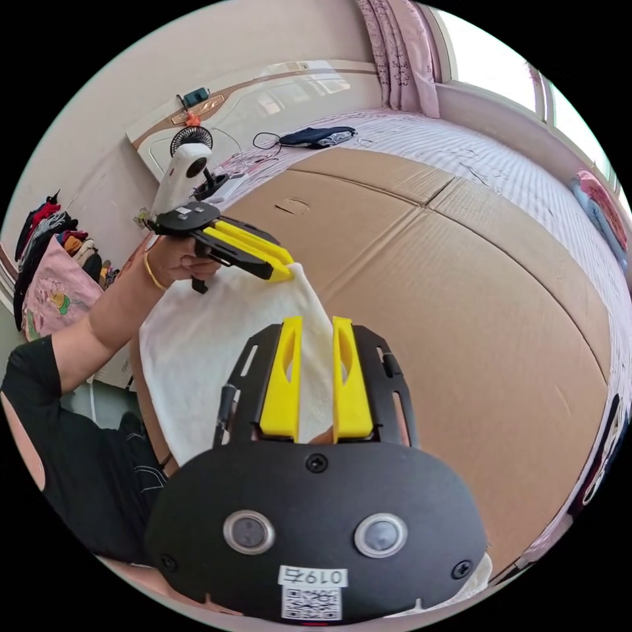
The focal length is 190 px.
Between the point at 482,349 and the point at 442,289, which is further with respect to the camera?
the point at 442,289

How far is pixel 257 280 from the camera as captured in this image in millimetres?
382

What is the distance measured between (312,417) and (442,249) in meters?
0.434

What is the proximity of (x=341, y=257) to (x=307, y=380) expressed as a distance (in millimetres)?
272

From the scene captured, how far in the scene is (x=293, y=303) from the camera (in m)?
0.342

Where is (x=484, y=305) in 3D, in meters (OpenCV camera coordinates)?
(0.326, -0.034, 0.281)

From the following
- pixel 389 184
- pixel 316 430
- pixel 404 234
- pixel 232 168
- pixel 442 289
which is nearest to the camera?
pixel 316 430

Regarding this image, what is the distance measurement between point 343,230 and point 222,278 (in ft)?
1.068

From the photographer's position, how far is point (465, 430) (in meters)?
0.212

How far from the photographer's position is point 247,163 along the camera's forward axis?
3.010 ft

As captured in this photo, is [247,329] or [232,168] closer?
[247,329]

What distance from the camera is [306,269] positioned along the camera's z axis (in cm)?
40.6

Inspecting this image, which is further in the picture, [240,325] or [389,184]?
[389,184]

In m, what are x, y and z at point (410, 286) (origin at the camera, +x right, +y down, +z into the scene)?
(0.177, -0.069, 0.334)

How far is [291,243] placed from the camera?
17.93 inches

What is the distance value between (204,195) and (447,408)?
4.377 feet

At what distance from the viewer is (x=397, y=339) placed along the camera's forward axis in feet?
0.988

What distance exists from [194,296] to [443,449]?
2.092 ft

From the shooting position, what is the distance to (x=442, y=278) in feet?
1.068

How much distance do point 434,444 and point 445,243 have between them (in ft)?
1.362

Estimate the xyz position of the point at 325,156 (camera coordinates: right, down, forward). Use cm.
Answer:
(2.7, -81.6, 69.9)

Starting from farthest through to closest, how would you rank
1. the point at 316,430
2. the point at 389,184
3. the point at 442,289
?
the point at 389,184, the point at 442,289, the point at 316,430

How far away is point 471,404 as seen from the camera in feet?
0.740
